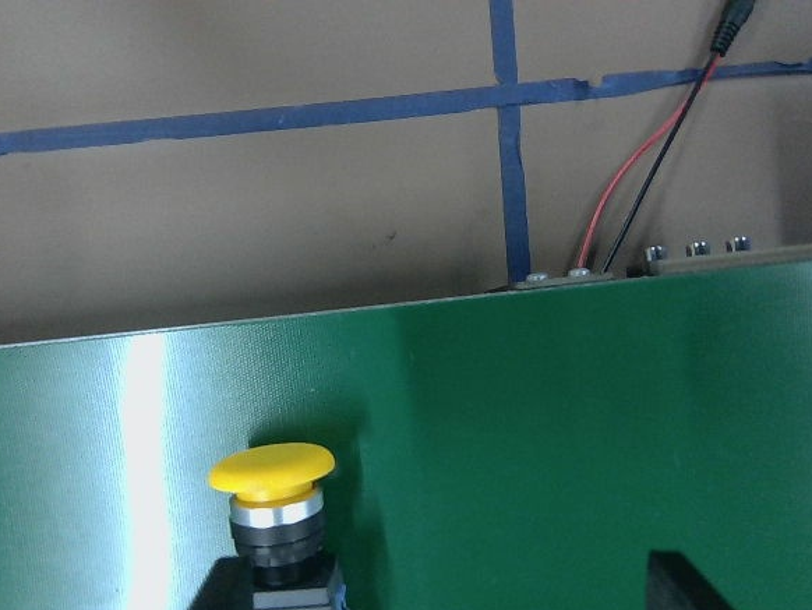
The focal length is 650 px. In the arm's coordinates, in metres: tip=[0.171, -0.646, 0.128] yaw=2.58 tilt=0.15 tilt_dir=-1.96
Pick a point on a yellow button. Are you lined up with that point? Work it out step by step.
Yellow button: at (275, 518)
Spot straight below the gripper: (438, 510)
Gap right in the image ~ -0.051 m
Gap up in the image ~ 0.004 m
Image right, in the arm's axes = (cos(yaw), sin(yaw)) = (cos(2.58), sin(2.58)) = (-0.846, 0.533)
Image up, in the arm's axes = (-sin(yaw), cos(yaw)) = (-0.533, -0.846)
Move = gap right * image right + gap up * image up = -0.051 * (-0.846, 0.533) + 0.004 * (-0.533, -0.846) = (0.041, -0.031) m
Goal = tip + move = (0.171, -0.646) + (0.041, -0.031) = (0.212, -0.677) m
Length of the move = sqrt(0.041**2 + (-0.031)**2) = 0.051 m
Lined up (within 0.02 m)? 0.051 >= 0.02, so no
